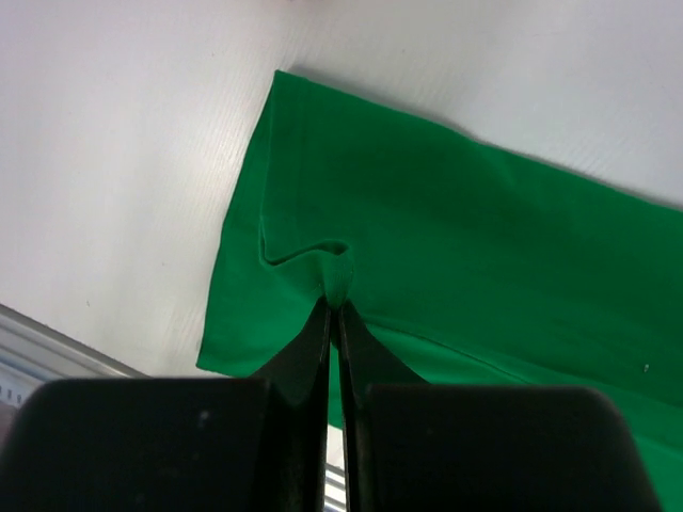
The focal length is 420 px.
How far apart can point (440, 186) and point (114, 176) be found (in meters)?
0.236

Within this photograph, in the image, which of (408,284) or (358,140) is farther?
(408,284)

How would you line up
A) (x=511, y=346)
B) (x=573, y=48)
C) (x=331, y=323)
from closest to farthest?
(x=331, y=323) < (x=573, y=48) < (x=511, y=346)

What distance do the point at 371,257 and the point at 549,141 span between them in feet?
0.430

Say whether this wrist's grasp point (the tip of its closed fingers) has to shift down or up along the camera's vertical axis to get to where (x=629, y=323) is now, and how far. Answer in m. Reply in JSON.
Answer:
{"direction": "down", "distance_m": 0.026}

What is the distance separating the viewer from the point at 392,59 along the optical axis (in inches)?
9.58

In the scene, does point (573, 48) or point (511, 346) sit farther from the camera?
point (511, 346)

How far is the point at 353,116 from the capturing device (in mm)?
257

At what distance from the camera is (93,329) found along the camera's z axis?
38.9cm

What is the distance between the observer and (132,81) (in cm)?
27.4

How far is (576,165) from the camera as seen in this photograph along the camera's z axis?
0.254m

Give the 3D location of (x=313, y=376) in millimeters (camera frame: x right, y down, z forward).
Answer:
(-6, 23, 82)

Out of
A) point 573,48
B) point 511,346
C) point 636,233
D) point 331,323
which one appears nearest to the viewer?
point 331,323

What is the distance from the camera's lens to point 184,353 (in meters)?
0.384

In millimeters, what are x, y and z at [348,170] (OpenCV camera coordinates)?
(4, -57, 271)

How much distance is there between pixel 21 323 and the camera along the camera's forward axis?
1.316 feet

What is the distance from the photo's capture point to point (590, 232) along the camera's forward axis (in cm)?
26.3

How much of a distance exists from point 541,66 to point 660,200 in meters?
0.113

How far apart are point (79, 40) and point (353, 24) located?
0.587 feet

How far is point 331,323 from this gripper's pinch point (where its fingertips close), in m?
0.027

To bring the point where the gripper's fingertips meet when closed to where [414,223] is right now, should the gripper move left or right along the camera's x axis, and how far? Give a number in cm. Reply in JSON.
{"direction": "right", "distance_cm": 5.1}

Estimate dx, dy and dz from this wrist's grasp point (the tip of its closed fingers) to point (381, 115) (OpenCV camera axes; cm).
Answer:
(2.7, -10.5, 10.6)

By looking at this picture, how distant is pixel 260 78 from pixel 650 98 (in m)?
0.226

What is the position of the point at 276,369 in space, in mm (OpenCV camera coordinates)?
(-13, 23, 85)

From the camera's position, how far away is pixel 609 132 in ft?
0.796

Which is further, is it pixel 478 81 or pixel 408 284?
pixel 408 284

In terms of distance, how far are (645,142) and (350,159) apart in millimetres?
174
